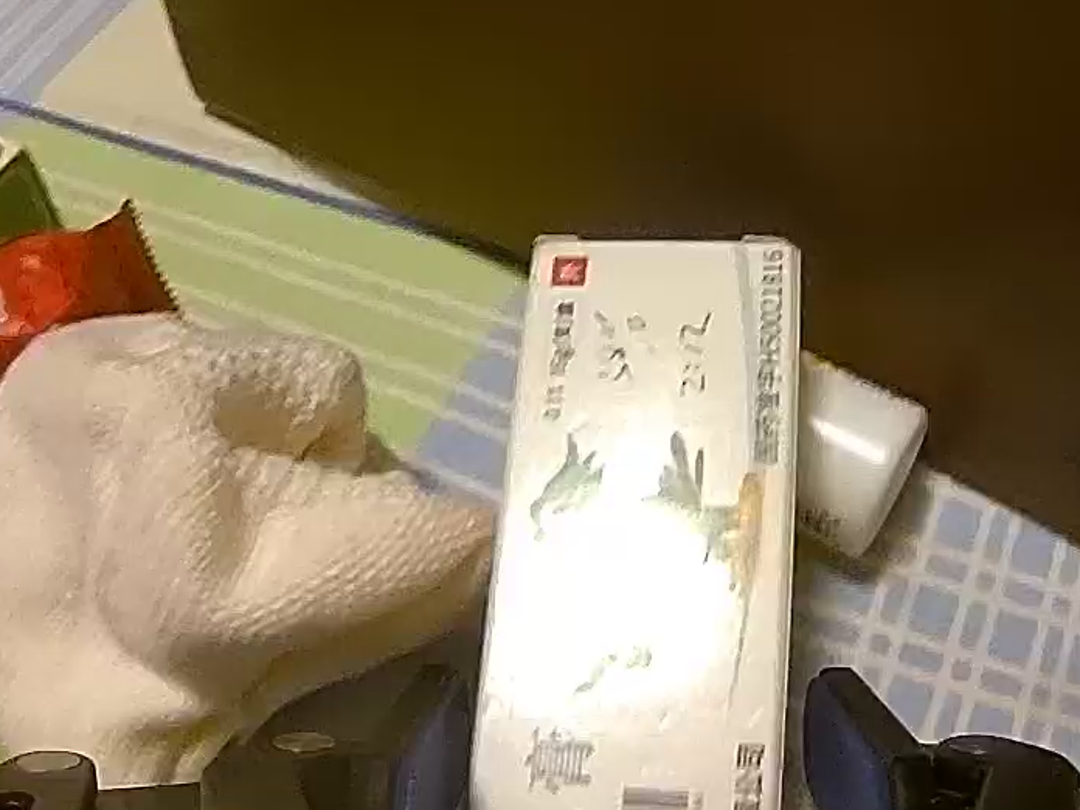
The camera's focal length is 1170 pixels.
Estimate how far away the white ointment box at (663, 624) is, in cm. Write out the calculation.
Actual size: about 3.4 cm
Endpoints: (487, 617), (789, 630)
Apparent size = sqrt((789 - 487)^2 + (630 - 617)^2) = 302 px
Depth = focal length * actual size / apparent size = 1170 * 3.4 / 302 = 13.2 cm
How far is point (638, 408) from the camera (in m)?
0.137
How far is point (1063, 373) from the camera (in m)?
0.166
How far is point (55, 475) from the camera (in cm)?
15.6
